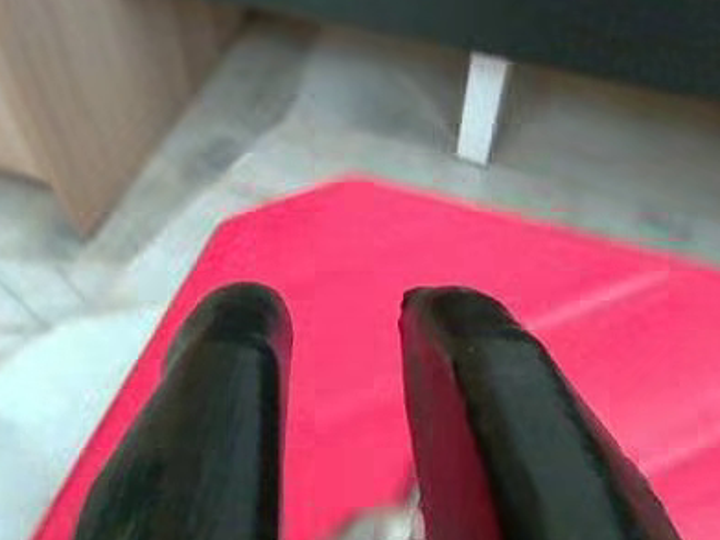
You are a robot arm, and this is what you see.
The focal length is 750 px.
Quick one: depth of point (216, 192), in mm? 852
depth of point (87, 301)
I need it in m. 0.762
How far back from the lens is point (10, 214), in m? 0.830
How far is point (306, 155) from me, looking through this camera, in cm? 88.7
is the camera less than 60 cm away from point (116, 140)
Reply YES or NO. NO
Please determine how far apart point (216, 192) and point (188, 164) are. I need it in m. 0.057
